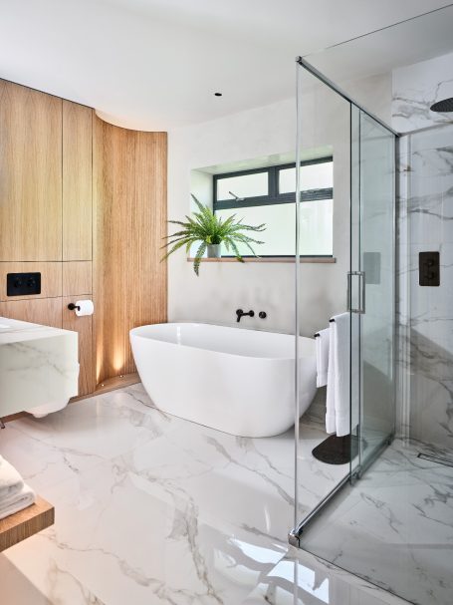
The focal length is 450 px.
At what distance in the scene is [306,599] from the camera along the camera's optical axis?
1567 mm

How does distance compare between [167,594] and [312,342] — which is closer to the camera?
[167,594]

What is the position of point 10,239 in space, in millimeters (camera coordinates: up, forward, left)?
(444, 3199, 1530)

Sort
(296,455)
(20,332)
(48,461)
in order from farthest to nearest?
1. (48,461)
2. (296,455)
3. (20,332)

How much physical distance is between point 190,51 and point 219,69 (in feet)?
0.97

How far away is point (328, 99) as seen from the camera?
1.88 meters

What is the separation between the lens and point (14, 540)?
3.41 feet

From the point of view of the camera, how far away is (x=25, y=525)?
105 centimetres

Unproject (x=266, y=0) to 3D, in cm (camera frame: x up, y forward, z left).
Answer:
(141, 211, -19)

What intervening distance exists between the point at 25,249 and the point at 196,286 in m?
1.51

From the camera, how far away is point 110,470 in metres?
2.48

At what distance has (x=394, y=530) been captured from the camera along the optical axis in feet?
5.99

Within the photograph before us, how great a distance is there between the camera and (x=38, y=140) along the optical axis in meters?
3.32

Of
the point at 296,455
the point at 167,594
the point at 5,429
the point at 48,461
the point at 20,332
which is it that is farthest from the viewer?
the point at 5,429

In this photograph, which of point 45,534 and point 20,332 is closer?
point 20,332

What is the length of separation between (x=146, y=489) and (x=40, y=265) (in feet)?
6.32

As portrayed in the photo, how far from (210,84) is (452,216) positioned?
86.5 inches

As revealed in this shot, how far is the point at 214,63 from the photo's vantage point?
111 inches

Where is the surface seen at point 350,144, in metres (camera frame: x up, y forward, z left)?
(0.69, 1.98, -0.54)

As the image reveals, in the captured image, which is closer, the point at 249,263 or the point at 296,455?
the point at 296,455

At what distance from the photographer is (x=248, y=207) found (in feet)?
13.9

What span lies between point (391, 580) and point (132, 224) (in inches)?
135

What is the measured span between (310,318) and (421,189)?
69cm
